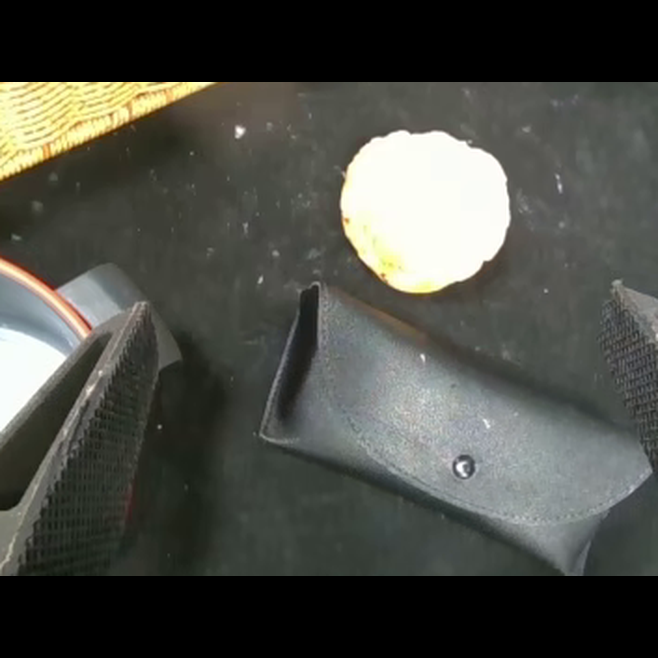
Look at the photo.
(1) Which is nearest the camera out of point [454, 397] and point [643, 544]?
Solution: point [454, 397]
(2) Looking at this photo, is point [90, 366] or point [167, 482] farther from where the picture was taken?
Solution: point [167, 482]
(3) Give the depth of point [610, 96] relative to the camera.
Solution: roughly 36.3 cm
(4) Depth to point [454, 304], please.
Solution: roughly 30.1 cm
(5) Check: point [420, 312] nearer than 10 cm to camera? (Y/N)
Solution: N
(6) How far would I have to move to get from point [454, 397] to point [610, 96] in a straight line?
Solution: roughly 23.6 cm
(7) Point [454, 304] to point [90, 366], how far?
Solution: roughly 22.8 cm
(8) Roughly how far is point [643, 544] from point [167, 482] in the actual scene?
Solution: roughly 22.8 cm
